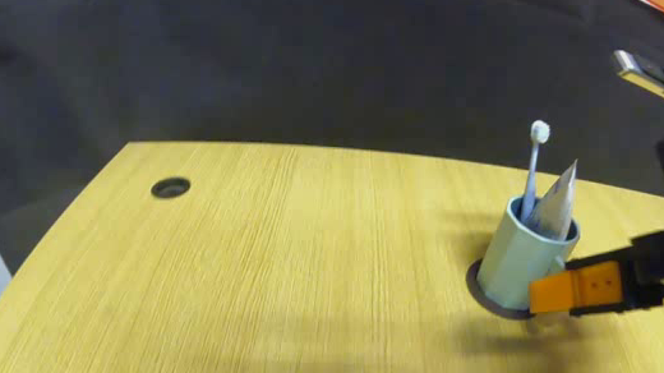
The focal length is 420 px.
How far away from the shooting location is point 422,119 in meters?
0.583

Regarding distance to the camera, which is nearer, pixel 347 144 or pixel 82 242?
pixel 82 242

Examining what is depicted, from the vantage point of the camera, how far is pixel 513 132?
579 mm

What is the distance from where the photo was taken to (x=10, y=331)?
0.913 feet

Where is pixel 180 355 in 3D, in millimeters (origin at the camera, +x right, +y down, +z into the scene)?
(-125, 150, 288)

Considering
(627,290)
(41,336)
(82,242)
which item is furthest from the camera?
(82,242)

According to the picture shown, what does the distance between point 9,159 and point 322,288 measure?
0.630m

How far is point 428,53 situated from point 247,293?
40.4 centimetres

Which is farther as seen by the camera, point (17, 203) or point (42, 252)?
point (17, 203)

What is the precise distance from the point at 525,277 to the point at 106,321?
38.3 centimetres

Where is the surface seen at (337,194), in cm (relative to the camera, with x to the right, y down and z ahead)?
(0.7, 1.1, 51.2)

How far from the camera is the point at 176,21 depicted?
0.484 m

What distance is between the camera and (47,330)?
0.288 meters

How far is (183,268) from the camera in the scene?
37.8 cm

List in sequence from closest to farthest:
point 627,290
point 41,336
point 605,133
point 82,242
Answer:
point 627,290 → point 41,336 → point 82,242 → point 605,133

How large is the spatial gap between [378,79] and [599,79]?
32.5 cm

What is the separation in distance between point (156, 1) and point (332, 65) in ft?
0.859

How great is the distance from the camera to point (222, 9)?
0.477 metres

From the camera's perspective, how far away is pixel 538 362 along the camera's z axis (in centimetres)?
30.5

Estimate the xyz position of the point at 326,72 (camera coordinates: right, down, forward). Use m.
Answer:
(-0.008, -0.179, 0.540)

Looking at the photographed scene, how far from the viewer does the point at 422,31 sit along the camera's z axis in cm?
48.8

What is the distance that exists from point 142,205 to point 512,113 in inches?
20.65

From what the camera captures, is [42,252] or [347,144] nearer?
[42,252]
